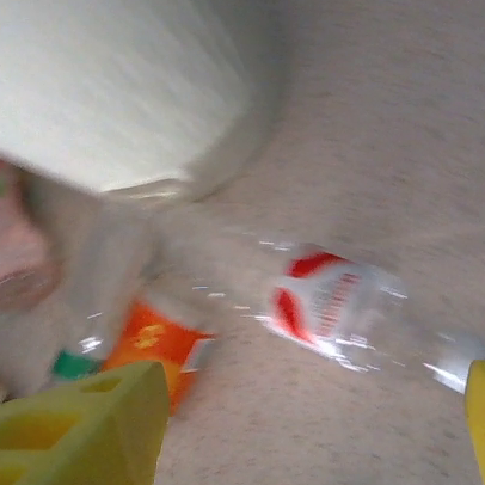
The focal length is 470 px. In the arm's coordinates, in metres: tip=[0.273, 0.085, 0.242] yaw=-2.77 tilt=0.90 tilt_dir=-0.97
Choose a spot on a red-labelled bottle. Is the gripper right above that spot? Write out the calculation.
Red-labelled bottle: pixel (331, 302)
Where the gripper would land: (412, 404)
Gap right in the image ~ -0.035 m
Gap up in the image ~ 0.053 m
Image right, in the arm's axes = (cos(yaw), sin(yaw)) = (cos(-2.77), sin(-2.77)) = (-0.932, -0.363)
Image up, in the arm's axes = (-sin(yaw), cos(yaw)) = (0.363, -0.932)
Move = gap right * image right + gap up * image up = -0.035 * (-0.932, -0.363) + 0.053 * (0.363, -0.932) = (0.052, -0.037) m
Target = tip + move = (0.273, 0.085) + (0.052, -0.037) = (0.325, 0.048) m
Distance to move = sqrt(0.052**2 + (-0.037)**2) = 0.064 m
Lined up (within 0.02 m)? 0.064 >= 0.02, so no
